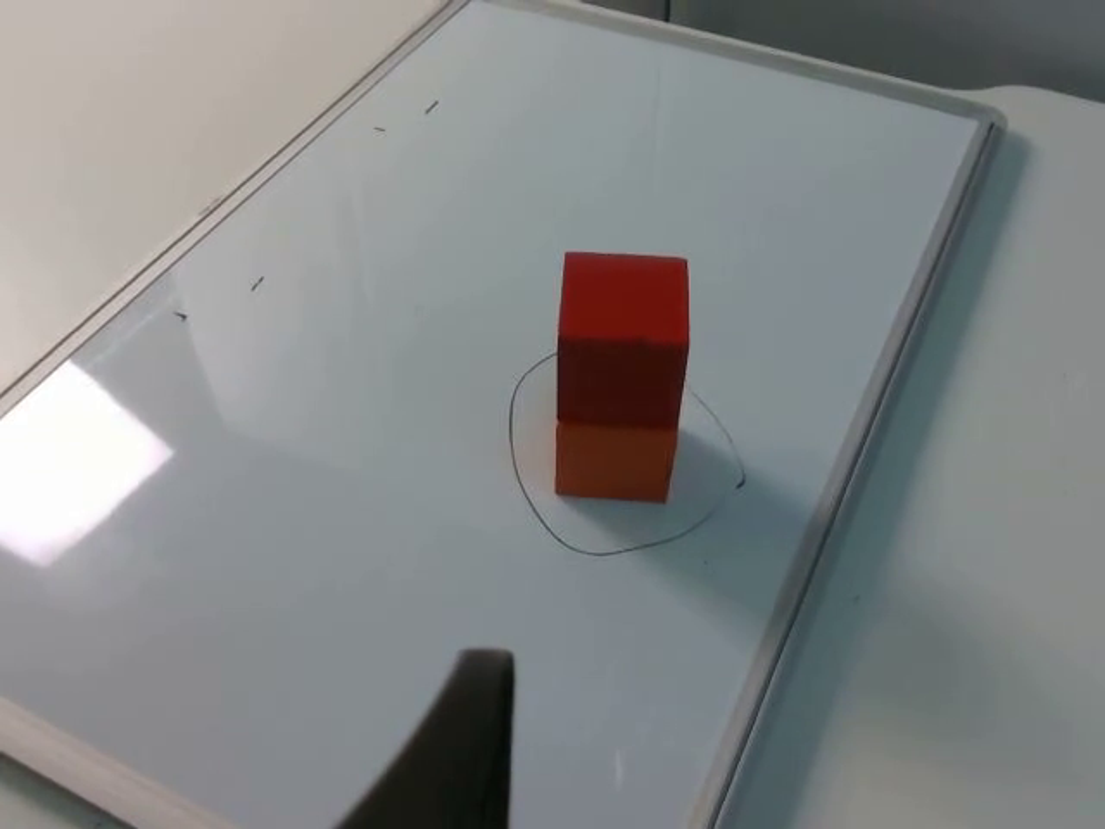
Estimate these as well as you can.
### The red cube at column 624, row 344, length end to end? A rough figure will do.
About 0.07 meters, I think.

